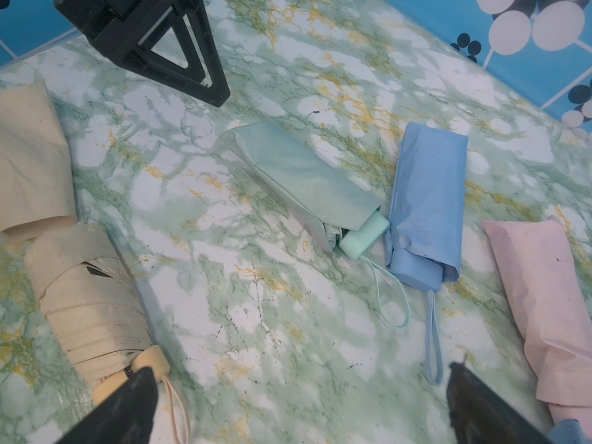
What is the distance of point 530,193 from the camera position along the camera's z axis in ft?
1.231

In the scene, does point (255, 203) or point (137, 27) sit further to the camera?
point (255, 203)

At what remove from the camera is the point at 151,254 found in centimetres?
30.4

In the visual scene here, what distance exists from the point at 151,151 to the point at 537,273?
1.395 feet

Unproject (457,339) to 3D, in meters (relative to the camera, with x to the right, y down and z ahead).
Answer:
(0.159, 0.108, 0.298)

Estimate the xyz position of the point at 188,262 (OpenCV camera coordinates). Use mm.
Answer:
(-109, 38, 305)

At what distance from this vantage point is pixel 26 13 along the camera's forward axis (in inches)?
17.03

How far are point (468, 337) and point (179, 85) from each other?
1.092ft

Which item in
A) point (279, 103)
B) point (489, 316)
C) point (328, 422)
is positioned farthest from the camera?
point (279, 103)

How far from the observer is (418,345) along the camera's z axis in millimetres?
293

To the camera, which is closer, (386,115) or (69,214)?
(69,214)

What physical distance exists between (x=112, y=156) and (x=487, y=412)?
39.5 cm

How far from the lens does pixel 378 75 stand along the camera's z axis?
0.438 m

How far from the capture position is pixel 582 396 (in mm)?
252

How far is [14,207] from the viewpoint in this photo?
280 millimetres

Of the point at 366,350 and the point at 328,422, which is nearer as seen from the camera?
the point at 328,422

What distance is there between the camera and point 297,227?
0.331 metres

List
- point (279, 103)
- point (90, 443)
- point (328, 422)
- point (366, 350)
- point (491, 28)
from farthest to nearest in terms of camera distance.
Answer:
1. point (491, 28)
2. point (279, 103)
3. point (366, 350)
4. point (328, 422)
5. point (90, 443)

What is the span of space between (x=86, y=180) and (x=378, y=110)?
37.3cm

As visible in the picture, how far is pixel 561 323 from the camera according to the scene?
10.57 inches

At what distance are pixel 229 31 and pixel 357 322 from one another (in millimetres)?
428

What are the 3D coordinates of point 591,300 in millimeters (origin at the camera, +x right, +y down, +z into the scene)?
(319, 79, 326)

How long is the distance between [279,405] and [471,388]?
0.220 meters
